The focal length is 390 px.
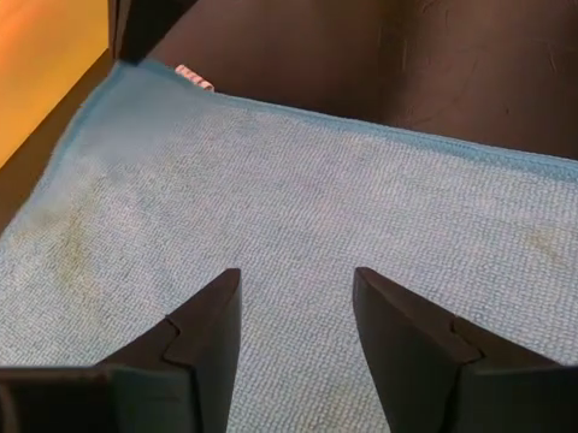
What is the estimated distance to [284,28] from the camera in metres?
0.265

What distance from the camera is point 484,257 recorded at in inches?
6.37

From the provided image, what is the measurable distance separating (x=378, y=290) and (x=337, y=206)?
0.098 meters

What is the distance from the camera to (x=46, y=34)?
0.242 meters

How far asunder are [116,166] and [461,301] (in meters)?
0.193

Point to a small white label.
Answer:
(194, 79)

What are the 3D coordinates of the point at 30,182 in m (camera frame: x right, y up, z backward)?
(-0.160, 0.021, -0.230)

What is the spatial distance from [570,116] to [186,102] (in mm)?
205

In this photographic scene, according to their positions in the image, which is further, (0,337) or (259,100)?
(259,100)

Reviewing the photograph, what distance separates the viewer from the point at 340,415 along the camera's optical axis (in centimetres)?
14.0

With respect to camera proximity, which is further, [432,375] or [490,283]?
[490,283]

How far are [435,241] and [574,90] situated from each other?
109 millimetres

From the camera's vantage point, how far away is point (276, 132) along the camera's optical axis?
0.216 m

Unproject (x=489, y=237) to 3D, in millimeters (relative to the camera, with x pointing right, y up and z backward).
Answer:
(83, -9, -166)

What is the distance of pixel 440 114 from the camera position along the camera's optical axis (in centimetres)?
20.4

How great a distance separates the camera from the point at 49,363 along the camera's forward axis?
0.547 feet

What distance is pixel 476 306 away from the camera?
6.01 inches

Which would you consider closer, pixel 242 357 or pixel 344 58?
pixel 242 357
